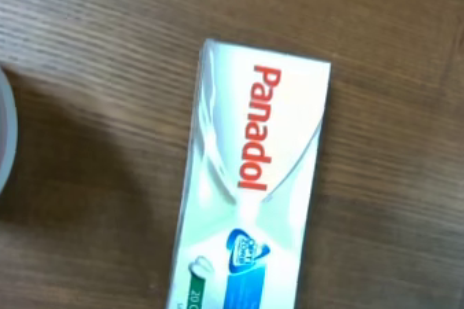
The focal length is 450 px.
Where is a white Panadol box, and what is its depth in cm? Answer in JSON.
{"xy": [261, 94], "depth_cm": 17.0}
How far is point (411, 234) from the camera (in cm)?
21.7
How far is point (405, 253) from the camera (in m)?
0.217
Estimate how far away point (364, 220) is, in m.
0.211
